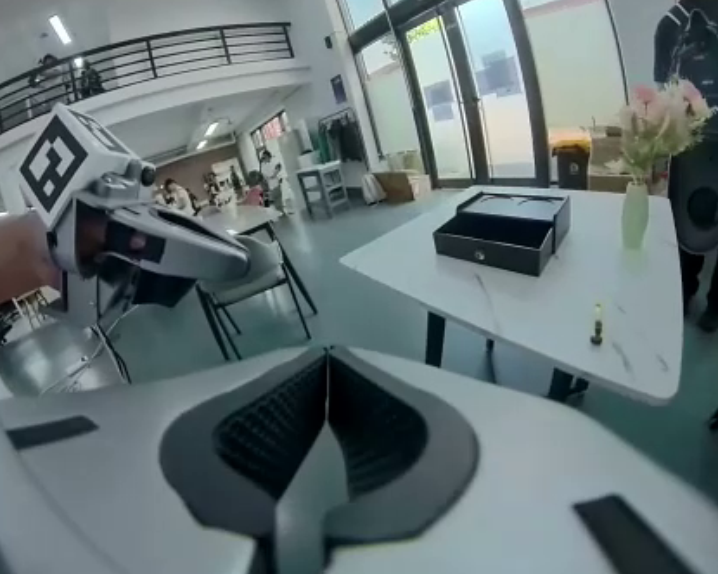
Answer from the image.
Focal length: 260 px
What is the depth value of the spot at pixel column 130, row 73, in centimeters? Roughly is fine. Tell me briefly.
Approximately 214 cm.
What is the depth value of the box near column 502, row 230, in centimeters? Roughly is fine. Tell me briefly.
Approximately 56 cm.
What is the depth value of the spot at pixel column 286, row 208, in centimeters? Roughly is fine. Tell me briefly.
Approximately 466 cm.
What is the depth value of the spot at pixel column 557, row 140, in centimeters? Roughly is fine. Tell me briefly.
Approximately 223 cm.
What is the depth value of the spot at pixel column 327, row 173, in centimeters? Roughly is fine. Tell me briefly.
Approximately 375 cm.
What is the depth value of the spot at pixel column 438, row 291, in centimeters? Roughly is fine. Tell me briefly.
Approximately 50 cm.
